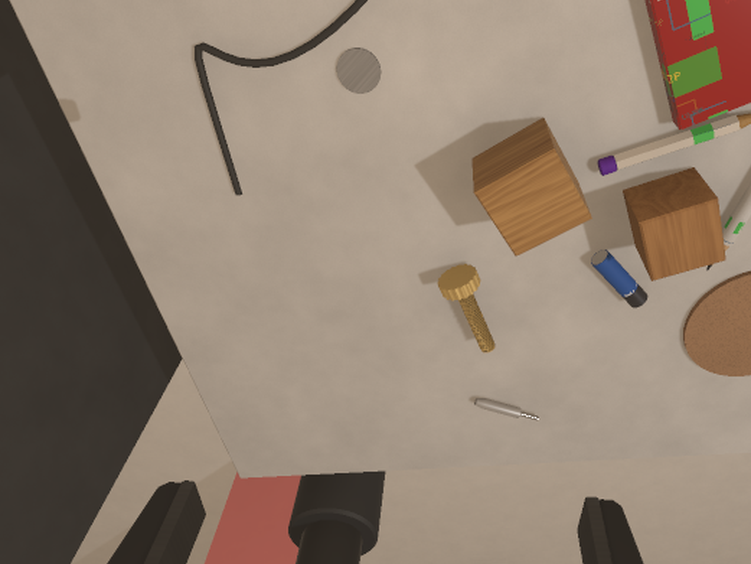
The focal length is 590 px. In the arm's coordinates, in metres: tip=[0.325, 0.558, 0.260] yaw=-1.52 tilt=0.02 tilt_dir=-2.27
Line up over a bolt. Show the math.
Bolt: pixel (461, 289)
Spot straight below the gripper: (434, 68)
Gap right in the picture: about 0.020 m
Gap up in the picture: about -0.135 m
Picture right, in the arm's axes = (cos(yaw), sin(yaw)) = (cos(-1.52), sin(-1.52)) = (0.051, -0.999)
Picture up, in the arm's axes = (-sin(yaw), cos(yaw)) = (0.999, 0.051)
Move = gap right * picture right + gap up * picture up = 0.020 * (0.051, -0.999) + (-0.135) * (0.999, 0.051) = (-0.134, -0.027) m
Goal = tip + move = (0.325, 0.558) + (-0.134, -0.027) = (0.191, 0.531) m
Length of the move = sqrt((-0.134)^2 + (-0.027)^2) = 0.137 m
Lined up before the move (within 0.02 m)? 0.137 >= 0.02, so no
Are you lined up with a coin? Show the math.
Coin: pixel (359, 71)
Spot straight below the gripper: (434, 68)
Gap right in the picture: about -0.043 m
Gap up in the picture: about -0.002 m
Picture right, in the arm's axes = (cos(yaw), sin(yaw)) = (cos(-1.52), sin(-1.52)) = (0.051, -0.999)
Picture up, in the arm's axes = (-sin(yaw), cos(yaw)) = (0.999, 0.051)
Move = gap right * picture right + gap up * picture up = -0.043 * (0.051, -0.999) + (-0.002) * (0.999, 0.051) = (-0.004, 0.043) m
Goal = tip + move = (0.325, 0.558) + (-0.004, 0.043) = (0.321, 0.601) m
Length of the move = sqrt((-0.004)^2 + 0.043^2) = 0.043 m
Lined up (within 0.02 m)? 0.043 >= 0.02, so no
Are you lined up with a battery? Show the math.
Battery: pixel (619, 279)
Spot straight below the gripper: (434, 68)
Gap right in the picture: about 0.129 m
Gap up in the picture: about -0.134 m
Picture right, in the arm's axes = (cos(yaw), sin(yaw)) = (cos(-1.52), sin(-1.52)) = (0.051, -0.999)
Picture up, in the arm's axes = (-sin(yaw), cos(yaw)) = (0.999, 0.051)
Move = gap right * picture right + gap up * picture up = 0.129 * (0.051, -0.999) + (-0.134) * (0.999, 0.051) = (-0.127, -0.136) m
Goal = tip + move = (0.325, 0.558) + (-0.127, -0.136) = (0.198, 0.422) m
Length of the move = sqrt((-0.127)^2 + (-0.136)^2) = 0.186 m
Lined up (within 0.02 m)? 0.186 >= 0.02, so no
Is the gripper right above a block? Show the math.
Block: pixel (529, 188)
Spot straight below the gripper: (434, 68)
Gap right in the picture: about 0.055 m
Gap up in the picture: about -0.050 m
Picture right, in the arm's axes = (cos(yaw), sin(yaw)) = (cos(-1.52), sin(-1.52)) = (0.051, -0.999)
Picture up, in the arm's axes = (-sin(yaw), cos(yaw)) = (0.999, 0.051)
Move = gap right * picture right + gap up * picture up = 0.055 * (0.051, -0.999) + (-0.050) * (0.999, 0.051) = (-0.047, -0.057) m
Goal = tip + move = (0.325, 0.558) + (-0.047, -0.057) = (0.278, 0.501) m
Length of the move = sqrt((-0.047)^2 + (-0.057)^2) = 0.074 m
Lined up (within 0.02 m)? 0.074 >= 0.02, so no
